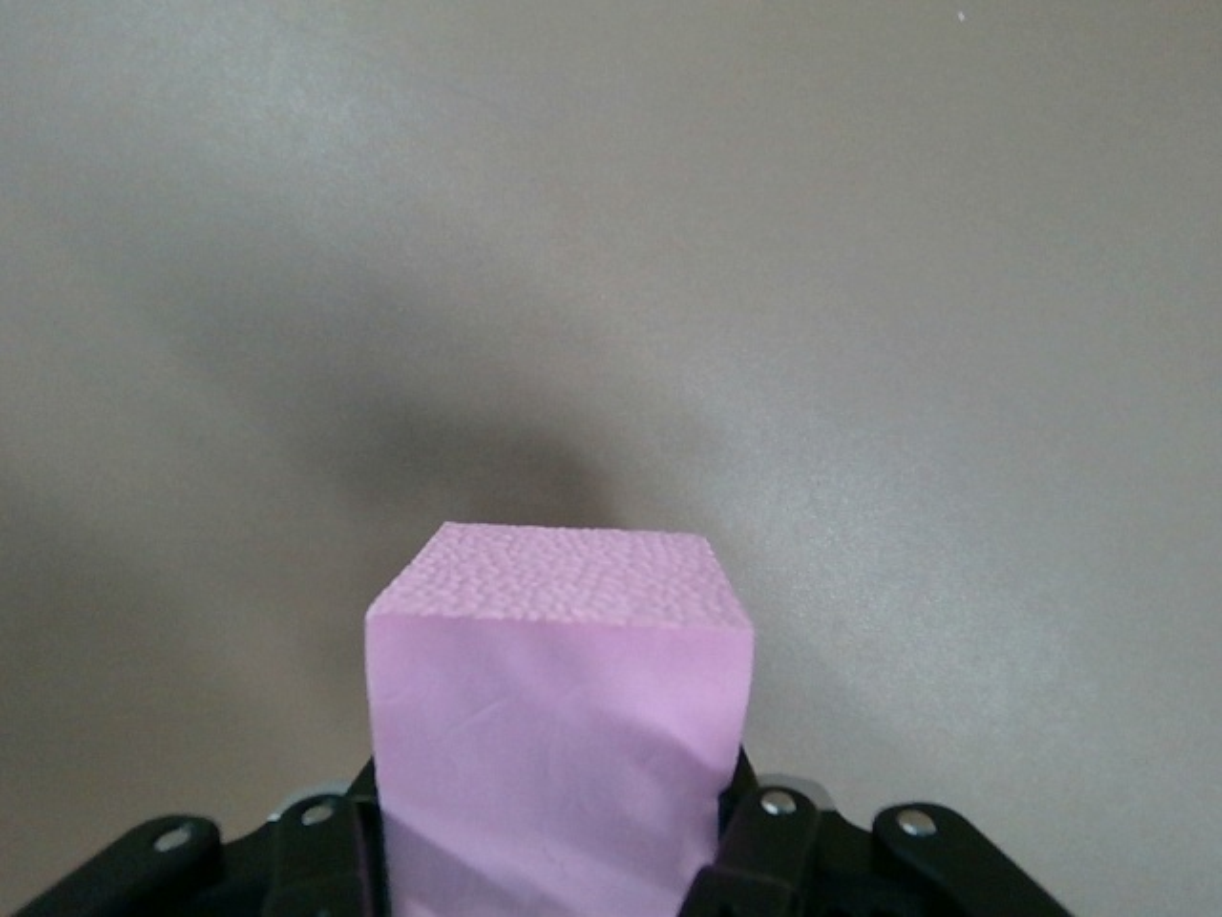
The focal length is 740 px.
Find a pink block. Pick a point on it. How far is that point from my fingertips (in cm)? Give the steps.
Where the fingertips would meet: at (566, 730), depth ~ 16.4 cm
Pink block: at (558, 673), depth ~ 11.1 cm
Ahead = object depth - fingertip depth = 11.1 - 16.4 = -5.3 cm
Right of the fingertips ~ 0.2 cm
Down from the fingertips ~ -2.8 cm
Distance = sqrt(ahead**2 + right**2 + down**2) = sqrt((-5.3)**2 + 0.2**2 + (-2.8)**2) = 6.0 cm
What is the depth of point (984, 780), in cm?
24.0
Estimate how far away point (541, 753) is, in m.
0.113
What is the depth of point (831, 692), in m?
0.242
